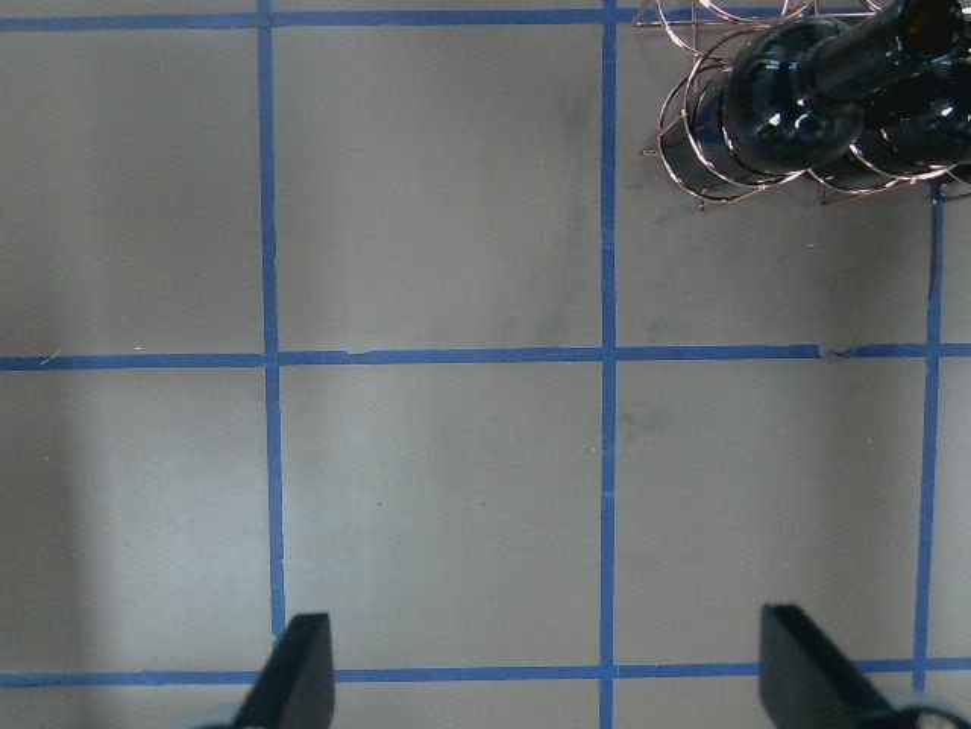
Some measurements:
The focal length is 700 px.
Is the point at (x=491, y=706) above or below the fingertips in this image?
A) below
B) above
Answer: A
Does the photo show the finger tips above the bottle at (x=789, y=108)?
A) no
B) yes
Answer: A
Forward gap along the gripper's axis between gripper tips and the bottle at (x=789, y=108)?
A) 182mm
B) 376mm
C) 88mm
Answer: A
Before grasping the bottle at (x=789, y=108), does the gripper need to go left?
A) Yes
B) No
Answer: B
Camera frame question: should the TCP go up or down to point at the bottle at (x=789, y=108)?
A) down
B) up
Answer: B
